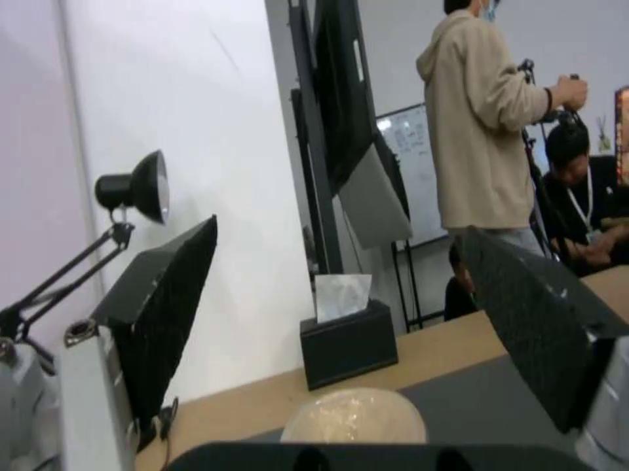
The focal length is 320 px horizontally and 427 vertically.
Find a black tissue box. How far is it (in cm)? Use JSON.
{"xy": [352, 345], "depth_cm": 65.7}
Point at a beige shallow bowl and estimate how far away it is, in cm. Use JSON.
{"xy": [359, 416], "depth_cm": 39.1}
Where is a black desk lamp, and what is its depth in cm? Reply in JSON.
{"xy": [141, 190], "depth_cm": 65.5}
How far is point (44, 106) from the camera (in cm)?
81.5
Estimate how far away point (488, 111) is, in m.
1.179
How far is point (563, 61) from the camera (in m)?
2.985
